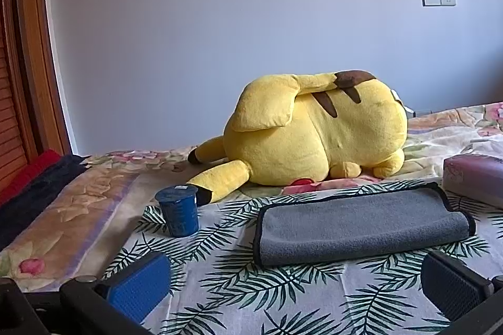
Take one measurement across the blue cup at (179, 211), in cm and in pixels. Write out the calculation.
True size: about 5.7 cm
Endpoints: (161, 213), (197, 210)
Size in the image = sqrt((197 - 161)^2 + (213 - 210)^2) = 36 px
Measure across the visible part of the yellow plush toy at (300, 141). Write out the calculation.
True size: about 22.2 cm
Endpoints: (292, 74), (306, 179)
Size in the image = sqrt((306 - 292)^2 + (179 - 74)^2) = 106 px
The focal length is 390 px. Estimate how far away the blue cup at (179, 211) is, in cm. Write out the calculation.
Distance from the camera = focal length * true size / size in the image = 390 * 5.7 / 36 = 61.8 cm
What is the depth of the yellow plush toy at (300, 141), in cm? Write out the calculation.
Distance from the camera = focal length * true size / size in the image = 390 * 22.2 / 106 = 81.7 cm
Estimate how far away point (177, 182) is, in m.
0.87
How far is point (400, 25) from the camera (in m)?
1.74
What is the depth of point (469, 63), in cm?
179.9
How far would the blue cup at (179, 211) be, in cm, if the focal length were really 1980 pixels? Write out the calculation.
Distance from the camera = focal length * true size / size in the image = 1980 * 5.7 / 36 = 313.5 cm
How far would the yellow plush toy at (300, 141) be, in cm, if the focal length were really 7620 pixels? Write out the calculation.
Distance from the camera = focal length * true size / size in the image = 7620 * 22.2 / 106 = 1595.9 cm
